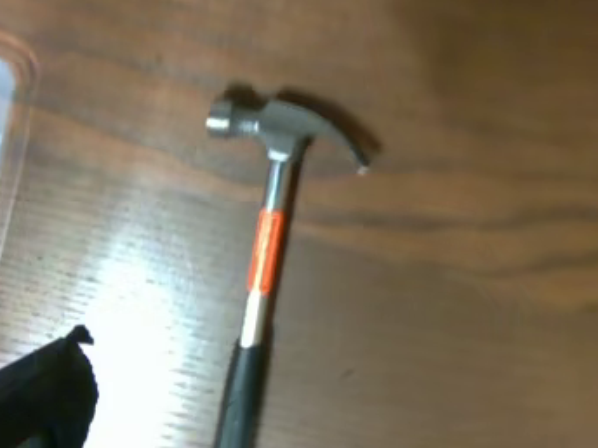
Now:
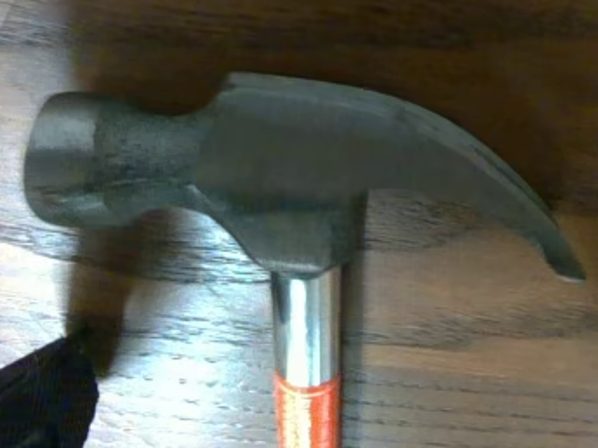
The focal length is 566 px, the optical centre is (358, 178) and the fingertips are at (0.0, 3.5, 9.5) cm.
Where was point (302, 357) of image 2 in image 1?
[273, 197]
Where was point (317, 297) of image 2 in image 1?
[282, 173]
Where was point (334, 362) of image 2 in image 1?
[285, 207]
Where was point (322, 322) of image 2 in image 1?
[283, 184]
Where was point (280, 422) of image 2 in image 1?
[258, 231]
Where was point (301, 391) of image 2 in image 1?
[269, 214]
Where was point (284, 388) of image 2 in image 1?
[263, 212]
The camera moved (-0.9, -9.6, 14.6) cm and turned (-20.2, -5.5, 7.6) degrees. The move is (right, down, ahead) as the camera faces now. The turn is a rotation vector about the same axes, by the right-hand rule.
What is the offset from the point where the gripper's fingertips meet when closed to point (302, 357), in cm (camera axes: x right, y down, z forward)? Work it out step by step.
Match in image 1: (273, 197)
Lens distortion: small
With the camera's turn undone = (273, 197) rotated by (20.2, 5.5, -7.6) degrees = (315, 1)
Shift in y = 1 − 357 = -356 px
Pixels from centre = 1 − 178 = -177 px
Depth = (focal length × move down − pixels from centre × move ahead) / shift = (566 × (-9.6) − (-177) × 14.6) / (-356) = (-5433.6 − (-2584.2)) / (-356) = -2849.4 / (-356) = 8.0 cm
Right of the camera = (x − centre x) × depth / focal length = (302 − 358) × 8.0 / 566 = -0.8 cm
Down from the camera = (y − centre y) × depth / focal length = (357 − 178) × 8.0 / 566 = 2.5 cm
From the fingertips = (right, down, depth) − fingertips = (-0.8, 2.5, 8.0) − (0.0, 3.5, 9.5) = (-0.8, -1.0, -1.5) cm
Would the fingertips close on that exact spot? maybe
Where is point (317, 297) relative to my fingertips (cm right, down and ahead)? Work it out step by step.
Match in image 1: (282, 173)
Lens distortion: small
With the camera's turn undone = (282, 173) rotated by (20.2, 5.5, -7.6) degrees = (320, -27)
Shift in y = -27 − 297 = -324 px
Pixels from centre = -27 − 178 = -205 px
Depth = (focal length × move down − pixels from centre × move ahead) / shift = (566 × (-9.6) − (-205) × 14.6) / (-324) = (-5433.6 − (-2993)) / (-324) = -2440.6 / (-324) = 7.5 cm
Right of the camera = (x − centre x) × depth / focal length = (317 − 358) × 7.5 / 566 = -0.5 cm
Down from the camera = (y − centre y) × depth / focal length = (297 − 178) × 7.5 / 566 = 1.6 cm
From the fingertips = (right, down, depth) − fingertips = (-0.5, 1.6, 7.5) − (0.0, 3.5, 9.5) = (-0.5, -1.9, -2.0) cm
Would the fingertips close on that exact spot? no
